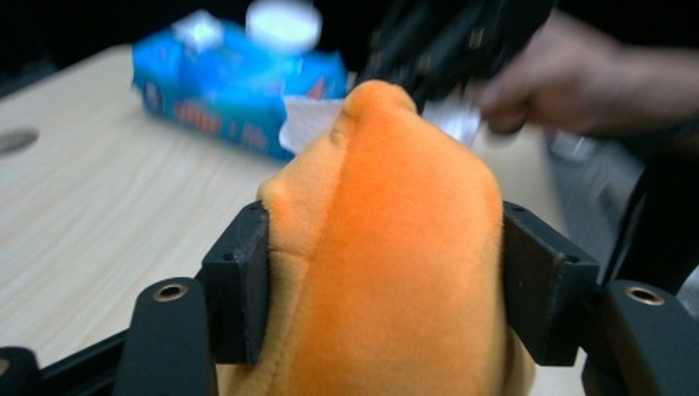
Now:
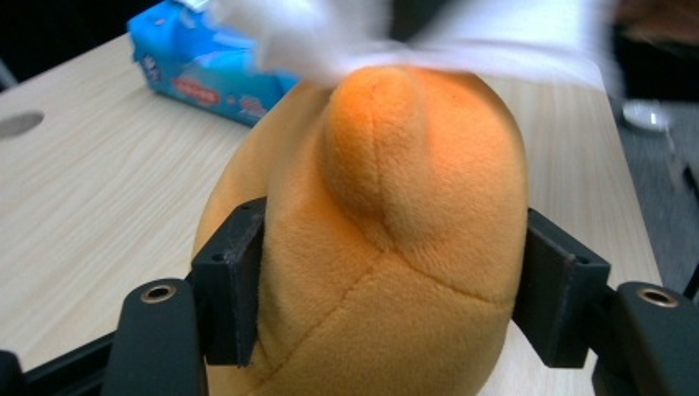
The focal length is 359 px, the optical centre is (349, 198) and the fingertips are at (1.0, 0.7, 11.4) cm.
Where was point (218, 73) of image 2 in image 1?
[221, 101]
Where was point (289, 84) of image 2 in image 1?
[284, 113]
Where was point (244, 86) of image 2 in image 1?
[246, 113]
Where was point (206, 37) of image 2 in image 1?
[210, 69]
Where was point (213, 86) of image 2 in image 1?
[215, 112]
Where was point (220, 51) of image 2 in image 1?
[224, 83]
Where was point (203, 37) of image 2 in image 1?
[207, 69]
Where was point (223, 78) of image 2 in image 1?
[225, 105]
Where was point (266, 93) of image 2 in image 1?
[266, 120]
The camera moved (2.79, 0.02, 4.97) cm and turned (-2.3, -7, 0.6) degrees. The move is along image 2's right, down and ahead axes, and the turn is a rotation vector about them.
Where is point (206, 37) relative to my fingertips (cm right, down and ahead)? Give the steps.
In image 1: (210, 69)
Lens distortion: small
Without the rotation = (210, 69) rotated by (2.3, 7, -0.6) degrees = (255, 59)
Disparity in x = 255 − 206 = 49 px
Pixels from centre = 255 − 349 = -94 px
Depth = (focal length × move right − pixels from centre × move ahead) ÷ disparity = (359 × 2.79 − (-94) × 4.97) ÷ 49 = (1001.61 − (-467.18)) ÷ 49 = 1468.79 ÷ 49 = 30.0 cm
Right of the camera ≈ -12.0 cm
Down from the camera ≈ -13.6 cm
From the fingertips = (right, down, depth) − fingertips = (-12.0, -13.6, 30.0) − (1.0, 0.7, 11.4) = (-13.0, -14.3, 18.6) cm
Is that point where the fingertips would close? no
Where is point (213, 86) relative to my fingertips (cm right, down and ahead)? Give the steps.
In image 1: (215, 112)
Lens distortion: small
Without the rotation = (215, 112) rotated by (2.3, 7, -0.6) degrees = (261, 101)
Disparity in x = 261 − 213 = 48 px
Pixels from centre = 261 − 349 = -88 px
Depth = (focal length × move right − pixels from centre × move ahead) ÷ disparity = (359 × 2.79 − (-88) × 4.97) ÷ 48 = (1001.61 − (-437.36)) ÷ 48 = 1438.97 ÷ 48 = 30.0 cm
Right of the camera = (x − centre x) × depth ÷ focal length = (213 − 349) × 30.0 ÷ 359 = -11.4 cm
Down from the camera = (y − centre y) × depth ÷ focal length = (86 − 198) × 30.0 ÷ 359 = -9.4 cm
From the fingertips = (right, down, depth) − fingertips = (-11.4, -9.4, 30.0) − (1.0, 0.7, 11.4) = (-12.4, -10.1, 18.6) cm
Is that point where the fingertips would close? no
